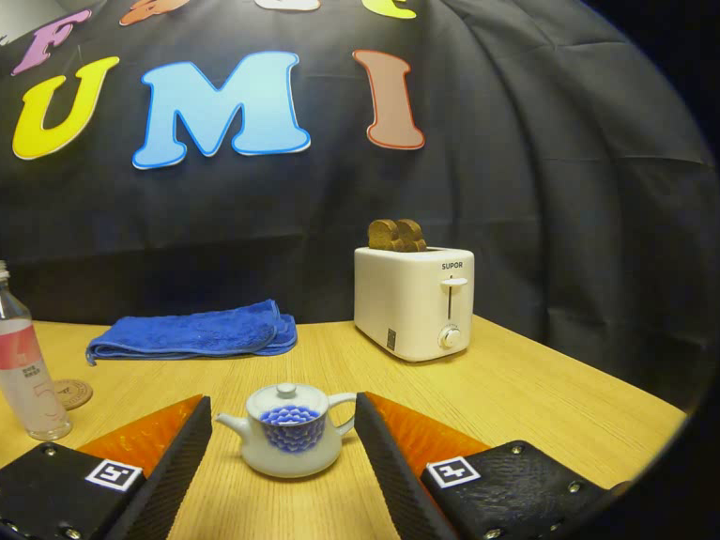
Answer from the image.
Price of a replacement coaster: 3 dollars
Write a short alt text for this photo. A gripper reaches toward a blue and white teapot on a table with a toaster behind it.
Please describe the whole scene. A white teapot with a blue pattern sits on a light wooden table between two gripper fingers. Behind it are a folded blue cloth and a white toaster holding slices of bread, with a bottle and a round coaster at the left. Colourful cut-out letters hang on a black cloth backdrop.
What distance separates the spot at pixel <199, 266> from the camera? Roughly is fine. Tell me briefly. Approximately 50 centimeters.
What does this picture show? It shows a gripper's view of a wooden table with a teapot, a toaster with bread, a blue cloth, a bottle and a coaster, in front of a black backdrop with colourful letters.
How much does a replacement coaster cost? A replacement coaster costs 3 dollars.
